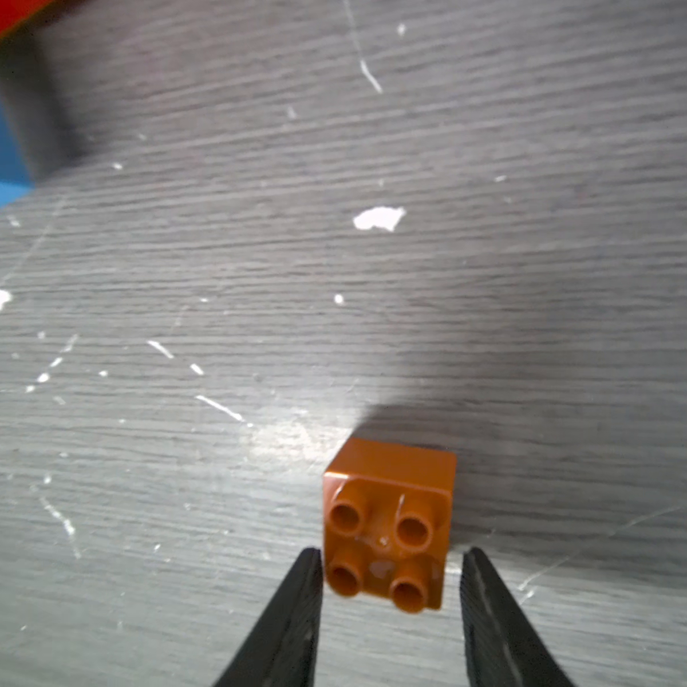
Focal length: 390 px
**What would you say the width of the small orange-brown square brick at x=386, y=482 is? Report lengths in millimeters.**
29 mm, roughly.

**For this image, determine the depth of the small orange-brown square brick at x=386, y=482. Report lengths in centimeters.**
I'd say 9.0 cm.

